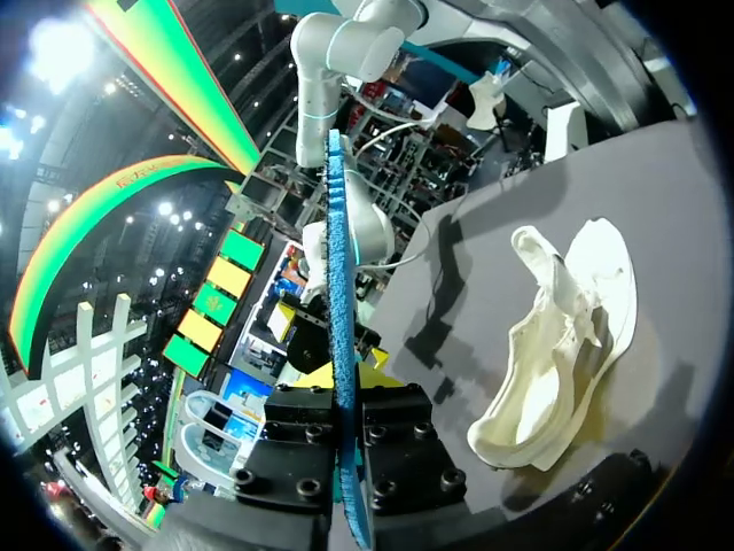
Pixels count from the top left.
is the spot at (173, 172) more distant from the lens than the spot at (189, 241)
No
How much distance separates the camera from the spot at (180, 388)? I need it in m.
5.35 m
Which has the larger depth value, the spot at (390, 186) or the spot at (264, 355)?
The spot at (264, 355)
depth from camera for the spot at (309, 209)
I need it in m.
2.27 m
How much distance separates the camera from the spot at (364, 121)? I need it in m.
2.28 m
